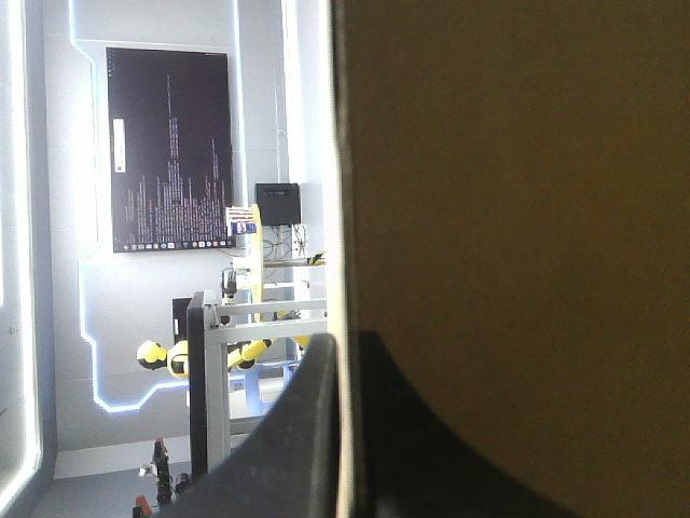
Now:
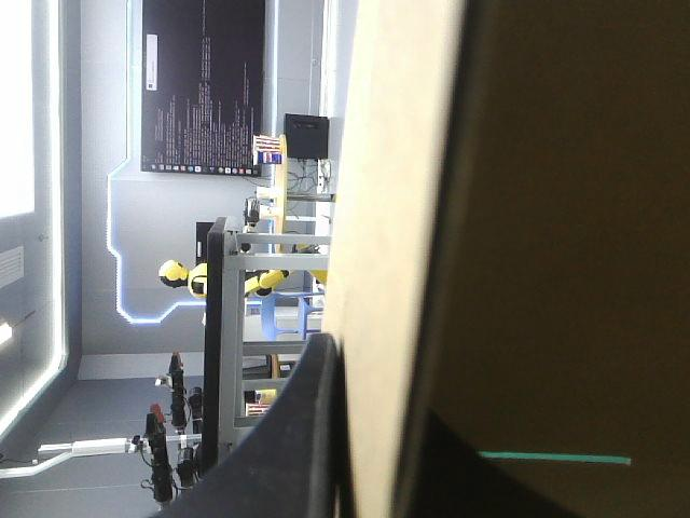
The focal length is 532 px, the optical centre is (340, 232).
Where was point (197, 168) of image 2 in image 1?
[171, 245]
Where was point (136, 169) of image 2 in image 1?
[108, 252]
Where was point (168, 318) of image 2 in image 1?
[148, 404]
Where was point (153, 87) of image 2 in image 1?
[122, 170]
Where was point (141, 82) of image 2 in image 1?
[110, 165]
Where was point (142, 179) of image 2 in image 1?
[115, 261]
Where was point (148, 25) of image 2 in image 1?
[114, 110]
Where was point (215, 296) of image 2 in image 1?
[197, 373]
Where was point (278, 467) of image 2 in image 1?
on the gripper
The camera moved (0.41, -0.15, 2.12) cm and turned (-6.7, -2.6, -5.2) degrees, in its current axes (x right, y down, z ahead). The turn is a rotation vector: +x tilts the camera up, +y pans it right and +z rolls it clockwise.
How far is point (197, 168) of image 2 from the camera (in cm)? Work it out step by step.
Same point in image 1: (171, 245)
Lens distortion: small
Corrected for the turn = (171, 245) rotated by (6.7, 2.6, 5.2) degrees = (199, 169)
Parallax in x = 199 - 197 = 2 px, too small to triangulate
Depth by eye ≈ 503.6 cm
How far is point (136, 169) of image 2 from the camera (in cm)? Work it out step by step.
Same point in image 1: (108, 252)
Lens distortion: small
Corrected for the turn = (108, 252) rotated by (6.7, 2.6, 5.2) degrees = (137, 170)
Parallax in x = 137 - 136 = 1 px, too small to triangulate
Depth by eye ≈ 496.8 cm
